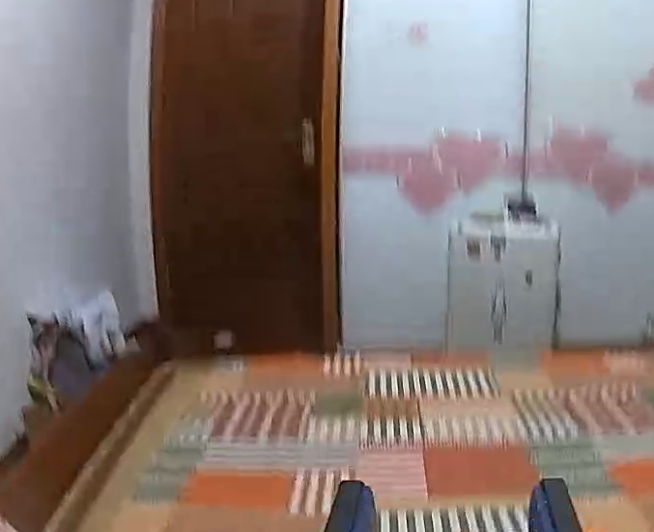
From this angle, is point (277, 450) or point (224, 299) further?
point (224, 299)

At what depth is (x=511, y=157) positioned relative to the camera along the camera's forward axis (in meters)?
2.14

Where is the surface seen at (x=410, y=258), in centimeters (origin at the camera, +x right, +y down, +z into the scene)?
(31.4, -2.8, 224.3)

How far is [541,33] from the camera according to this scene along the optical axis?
6.717ft

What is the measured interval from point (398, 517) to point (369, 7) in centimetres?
186.3

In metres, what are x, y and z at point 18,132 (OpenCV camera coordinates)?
(-1.050, -0.469, 1.773)

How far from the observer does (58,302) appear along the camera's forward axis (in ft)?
6.83

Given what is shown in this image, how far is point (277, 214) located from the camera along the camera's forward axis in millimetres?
2830

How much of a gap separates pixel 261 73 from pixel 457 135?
108.0 cm

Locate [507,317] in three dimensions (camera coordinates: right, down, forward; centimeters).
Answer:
(58.3, 16.3, 185.6)

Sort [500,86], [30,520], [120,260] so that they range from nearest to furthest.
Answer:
[30,520], [500,86], [120,260]

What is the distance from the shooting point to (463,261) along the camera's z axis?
186.3 cm

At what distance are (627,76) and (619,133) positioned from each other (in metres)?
0.24

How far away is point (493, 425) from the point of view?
3.452ft

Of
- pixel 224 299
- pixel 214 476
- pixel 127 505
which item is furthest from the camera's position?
pixel 224 299

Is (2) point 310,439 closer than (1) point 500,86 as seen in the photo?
Yes

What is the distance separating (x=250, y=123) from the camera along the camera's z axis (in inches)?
109.16

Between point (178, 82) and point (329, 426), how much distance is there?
7.189 ft

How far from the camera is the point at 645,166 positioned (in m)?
2.09

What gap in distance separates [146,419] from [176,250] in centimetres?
184.0

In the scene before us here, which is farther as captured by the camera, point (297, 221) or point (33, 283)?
point (297, 221)

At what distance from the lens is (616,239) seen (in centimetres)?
214.7

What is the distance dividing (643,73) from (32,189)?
2.30 m
